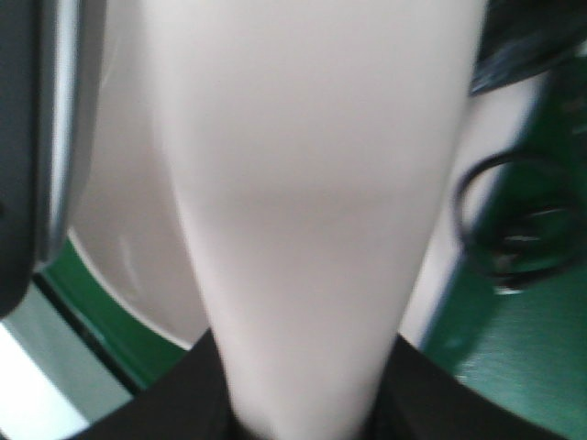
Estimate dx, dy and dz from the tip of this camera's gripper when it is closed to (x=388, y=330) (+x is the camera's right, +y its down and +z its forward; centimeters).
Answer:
(1.6, -0.9, -4.5)

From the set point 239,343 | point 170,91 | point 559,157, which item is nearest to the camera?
point 170,91

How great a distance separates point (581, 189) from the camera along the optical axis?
189mm

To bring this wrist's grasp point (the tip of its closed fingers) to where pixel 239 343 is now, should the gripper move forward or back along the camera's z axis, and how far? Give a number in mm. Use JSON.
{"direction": "back", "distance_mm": 32}

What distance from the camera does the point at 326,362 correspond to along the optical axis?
0.272 feet

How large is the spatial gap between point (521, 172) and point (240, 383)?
0.547 feet

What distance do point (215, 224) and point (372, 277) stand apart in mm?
25

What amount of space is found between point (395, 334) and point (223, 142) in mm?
45

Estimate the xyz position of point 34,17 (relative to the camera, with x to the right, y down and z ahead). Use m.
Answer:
(-0.051, -0.037, 0.091)

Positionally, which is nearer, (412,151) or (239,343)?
(412,151)

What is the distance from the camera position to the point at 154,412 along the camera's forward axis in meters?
0.07

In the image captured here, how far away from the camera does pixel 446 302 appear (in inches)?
8.52

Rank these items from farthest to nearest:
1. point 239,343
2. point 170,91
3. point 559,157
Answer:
point 559,157 → point 239,343 → point 170,91

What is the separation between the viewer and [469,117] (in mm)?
198

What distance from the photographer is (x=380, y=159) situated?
6.5 cm

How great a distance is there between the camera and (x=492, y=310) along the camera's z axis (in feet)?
0.69

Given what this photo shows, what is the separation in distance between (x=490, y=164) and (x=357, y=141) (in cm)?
15.1

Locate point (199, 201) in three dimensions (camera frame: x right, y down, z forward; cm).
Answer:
(-1.4, 0.0, 6.7)

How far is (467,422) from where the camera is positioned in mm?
61

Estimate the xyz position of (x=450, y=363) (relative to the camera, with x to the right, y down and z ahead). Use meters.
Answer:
(0.077, 0.078, 0.221)

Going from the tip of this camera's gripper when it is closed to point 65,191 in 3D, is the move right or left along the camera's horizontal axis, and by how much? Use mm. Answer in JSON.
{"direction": "left", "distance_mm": 56}

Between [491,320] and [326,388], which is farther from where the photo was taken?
[491,320]

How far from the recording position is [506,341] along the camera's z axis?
212mm

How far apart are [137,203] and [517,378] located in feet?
0.65

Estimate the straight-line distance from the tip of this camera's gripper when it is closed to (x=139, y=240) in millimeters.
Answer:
121
